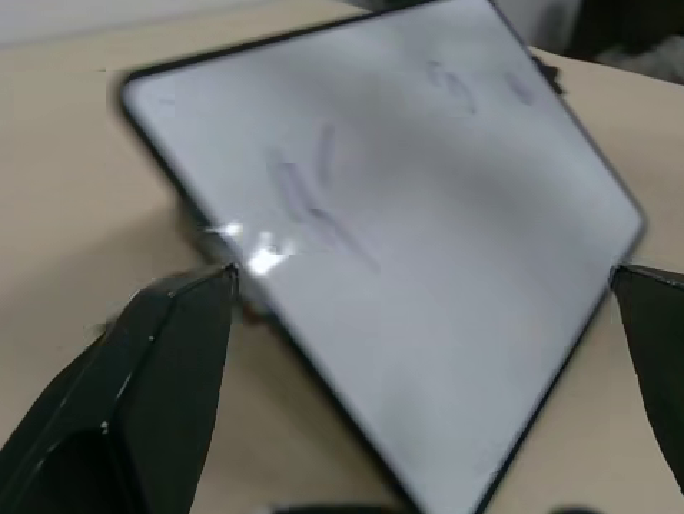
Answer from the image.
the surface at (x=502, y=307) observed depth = 246 mm.
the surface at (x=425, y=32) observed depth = 294 mm.
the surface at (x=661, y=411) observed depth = 84 mm.
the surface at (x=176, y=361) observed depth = 75 mm.
